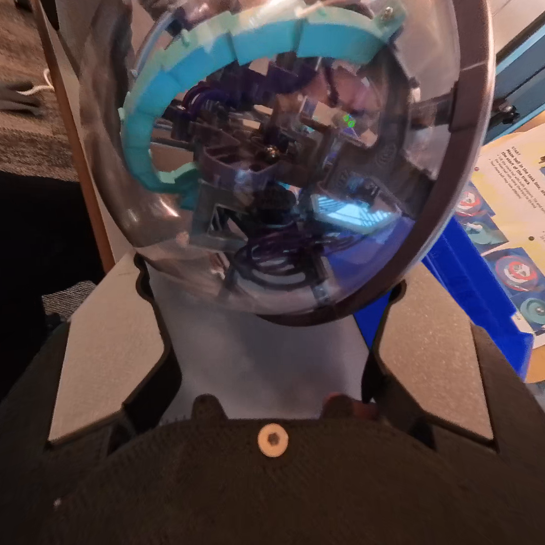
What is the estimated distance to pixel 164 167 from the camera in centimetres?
8.7

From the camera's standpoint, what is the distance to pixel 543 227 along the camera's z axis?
37.2 cm

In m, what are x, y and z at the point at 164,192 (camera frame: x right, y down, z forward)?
(-0.038, -0.029, 0.090)

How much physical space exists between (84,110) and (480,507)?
5.82 inches

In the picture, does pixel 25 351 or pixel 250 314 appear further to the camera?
pixel 25 351

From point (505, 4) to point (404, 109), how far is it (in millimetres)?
7418

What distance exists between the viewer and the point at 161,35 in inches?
2.90

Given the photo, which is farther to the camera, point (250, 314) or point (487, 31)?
point (250, 314)

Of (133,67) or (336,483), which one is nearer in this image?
(336,483)

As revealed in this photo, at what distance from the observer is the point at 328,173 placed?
7.9 centimetres

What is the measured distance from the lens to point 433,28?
0.066 meters

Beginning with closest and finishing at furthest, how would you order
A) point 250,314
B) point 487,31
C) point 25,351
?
1. point 487,31
2. point 250,314
3. point 25,351

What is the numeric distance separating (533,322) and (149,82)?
20.20 inches

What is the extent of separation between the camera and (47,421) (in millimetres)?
57

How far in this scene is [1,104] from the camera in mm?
876

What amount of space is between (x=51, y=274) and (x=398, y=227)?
1.440ft

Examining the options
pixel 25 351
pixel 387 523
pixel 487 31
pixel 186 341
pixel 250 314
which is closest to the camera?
pixel 387 523

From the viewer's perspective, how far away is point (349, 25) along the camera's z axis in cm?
6.7

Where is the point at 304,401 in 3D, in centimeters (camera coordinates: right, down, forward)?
(2.5, 10.2, 20.9)

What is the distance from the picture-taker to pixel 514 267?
379 mm

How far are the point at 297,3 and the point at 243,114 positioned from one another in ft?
0.102

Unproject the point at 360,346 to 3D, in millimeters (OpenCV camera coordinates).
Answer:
(95, 79, 282)

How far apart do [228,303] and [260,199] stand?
0.044 metres
